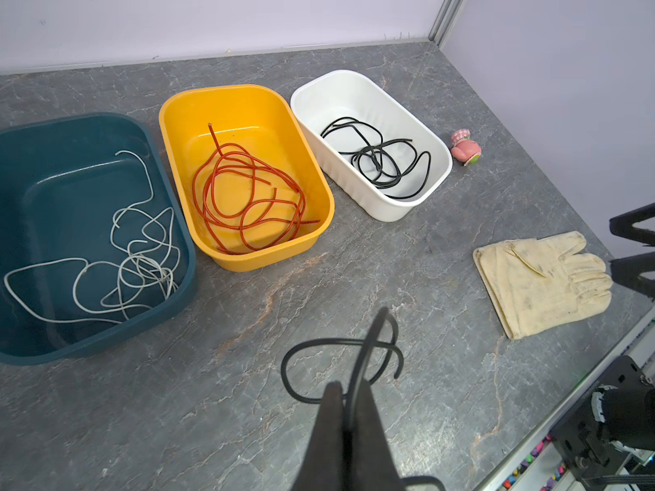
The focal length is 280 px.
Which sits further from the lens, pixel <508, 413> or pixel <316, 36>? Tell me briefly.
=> Pixel <316, 36> is further away.
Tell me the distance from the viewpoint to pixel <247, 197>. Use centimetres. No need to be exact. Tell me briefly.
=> 39 centimetres, roughly.
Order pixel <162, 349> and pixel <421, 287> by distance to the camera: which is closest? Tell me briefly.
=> I'd say pixel <162, 349>.
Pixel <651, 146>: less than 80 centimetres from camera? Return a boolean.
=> True
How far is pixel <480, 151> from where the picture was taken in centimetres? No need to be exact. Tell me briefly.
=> Somewhere near 49 centimetres.
